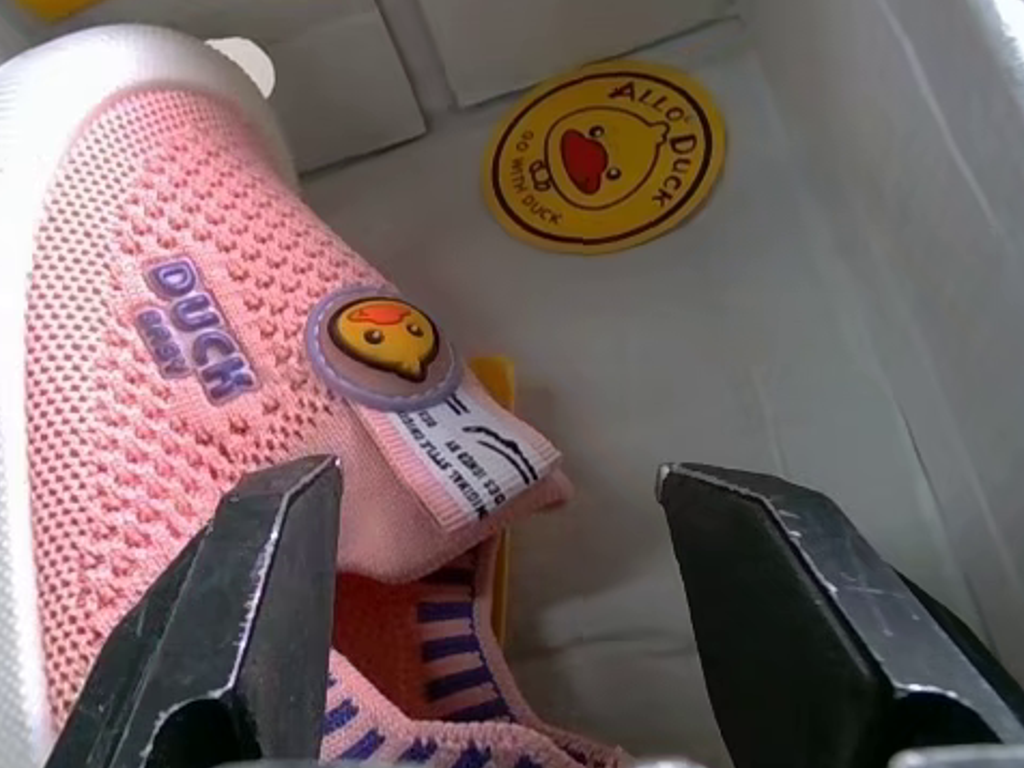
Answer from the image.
**In an upside-down mirrored copy of this picture, flipped only top to bottom, which half holds the pink shoe: left or right?
Options: right | left**
left

**To set a sponge in the same half of the image as the pink shoe, should the robot put it in the right or left half?
Options: left | right**
left

